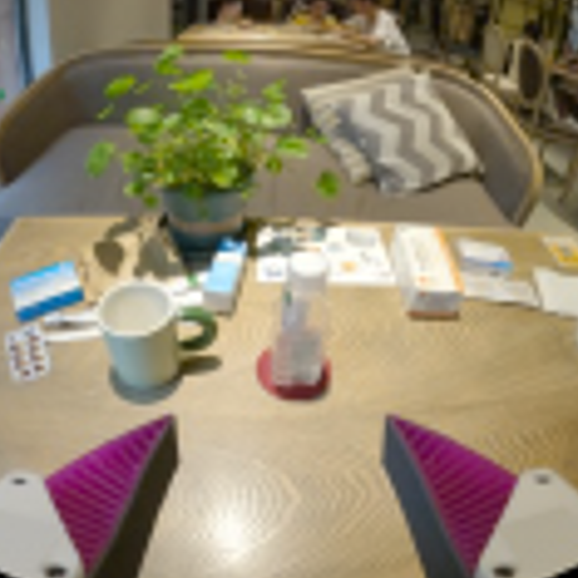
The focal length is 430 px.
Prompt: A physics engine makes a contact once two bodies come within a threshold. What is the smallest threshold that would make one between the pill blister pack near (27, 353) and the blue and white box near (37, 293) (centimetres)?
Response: 1.6

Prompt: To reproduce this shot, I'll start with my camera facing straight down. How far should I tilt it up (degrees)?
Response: 48

